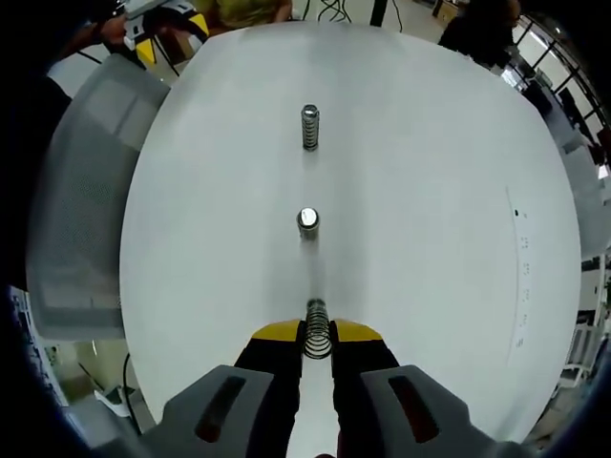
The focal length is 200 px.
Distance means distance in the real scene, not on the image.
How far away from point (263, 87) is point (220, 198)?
6.76 inches

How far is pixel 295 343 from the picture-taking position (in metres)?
0.08

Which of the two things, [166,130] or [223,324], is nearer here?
[223,324]

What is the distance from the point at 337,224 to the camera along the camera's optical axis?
0.615ft

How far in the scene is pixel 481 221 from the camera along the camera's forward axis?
0.629 feet

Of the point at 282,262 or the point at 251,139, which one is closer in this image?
the point at 282,262

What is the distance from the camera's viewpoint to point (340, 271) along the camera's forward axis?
180 millimetres

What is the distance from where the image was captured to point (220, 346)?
0.16 m

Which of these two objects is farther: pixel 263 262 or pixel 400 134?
pixel 400 134

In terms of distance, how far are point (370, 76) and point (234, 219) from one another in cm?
27.9

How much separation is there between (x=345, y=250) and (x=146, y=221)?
0.24m

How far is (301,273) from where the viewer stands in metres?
0.18

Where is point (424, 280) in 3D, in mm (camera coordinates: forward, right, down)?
(179, 111, 48)

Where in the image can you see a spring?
[315, 346]

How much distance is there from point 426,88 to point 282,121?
24.9 centimetres

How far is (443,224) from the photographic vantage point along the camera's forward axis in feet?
0.62

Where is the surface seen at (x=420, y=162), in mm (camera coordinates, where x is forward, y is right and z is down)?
(202, 124, -82)

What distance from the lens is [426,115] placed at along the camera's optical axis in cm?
21.8
